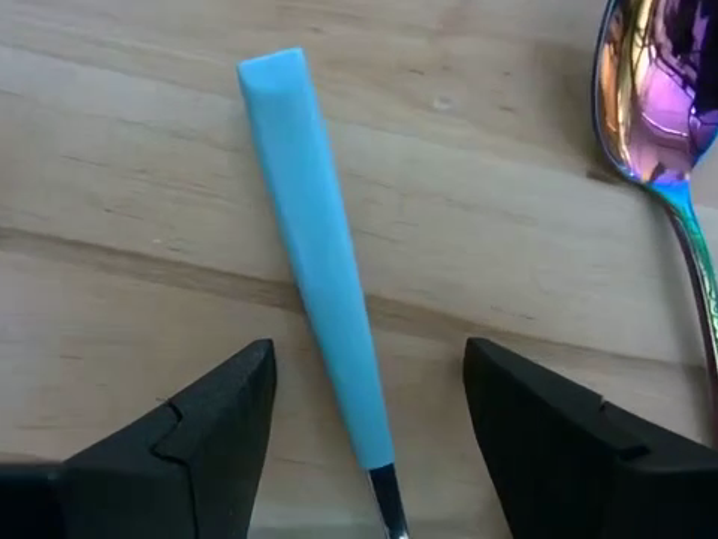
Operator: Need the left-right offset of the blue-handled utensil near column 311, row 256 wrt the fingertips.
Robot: 1.3 cm left
